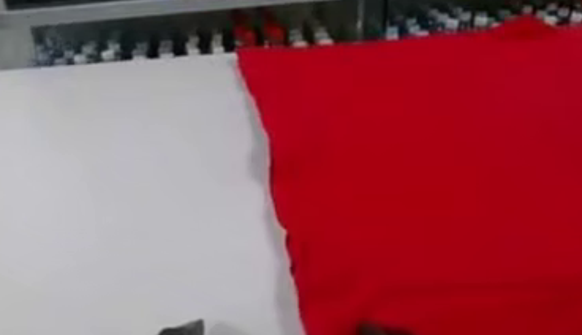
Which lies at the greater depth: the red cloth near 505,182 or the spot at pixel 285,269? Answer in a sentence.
I think the red cloth near 505,182.
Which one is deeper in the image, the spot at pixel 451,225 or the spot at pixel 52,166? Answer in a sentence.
I think the spot at pixel 52,166.
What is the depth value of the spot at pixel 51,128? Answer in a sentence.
I'd say 46.7 cm.
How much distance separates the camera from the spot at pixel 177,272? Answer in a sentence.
Its depth is about 29.1 cm.
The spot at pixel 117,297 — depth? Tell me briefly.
Close to 27.3 cm.
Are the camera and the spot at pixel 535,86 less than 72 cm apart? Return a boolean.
True
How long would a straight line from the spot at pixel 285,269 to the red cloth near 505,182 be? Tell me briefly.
Approximately 16.9 cm.
